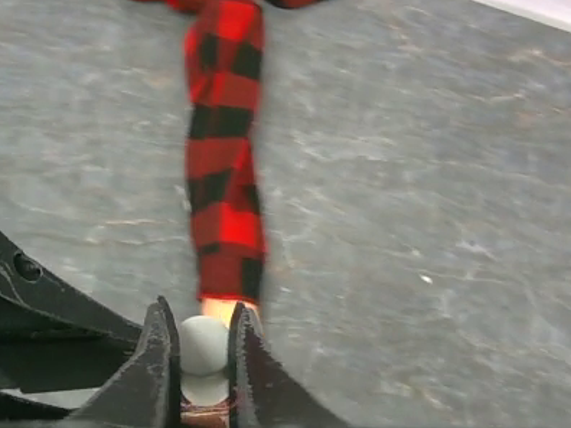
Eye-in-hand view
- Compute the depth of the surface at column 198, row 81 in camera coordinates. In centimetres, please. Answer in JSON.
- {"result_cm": 57.3}
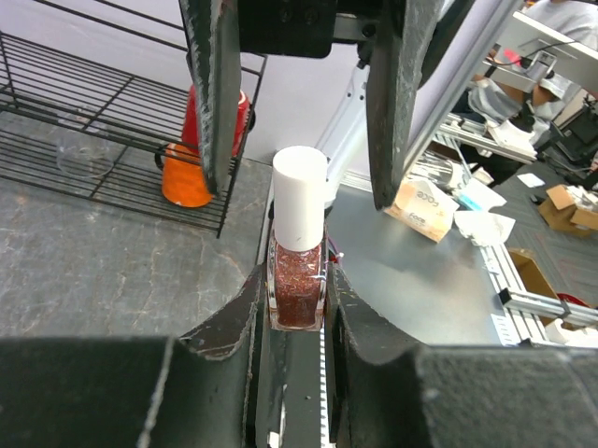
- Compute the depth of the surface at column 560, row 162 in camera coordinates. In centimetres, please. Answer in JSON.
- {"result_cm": 378.6}
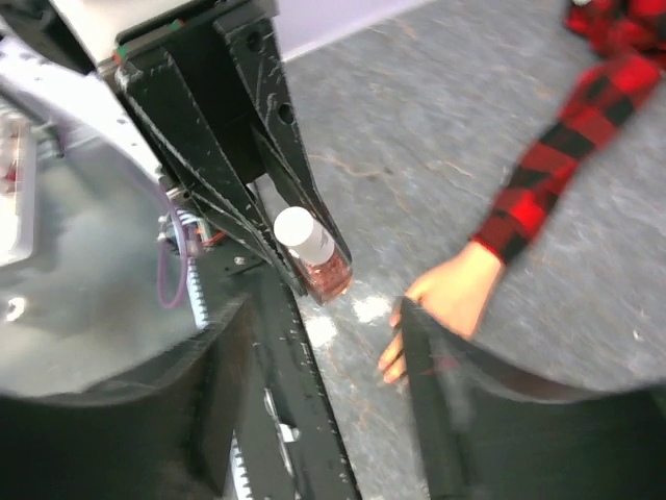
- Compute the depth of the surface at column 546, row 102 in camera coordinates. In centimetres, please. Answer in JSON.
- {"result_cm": 58.0}
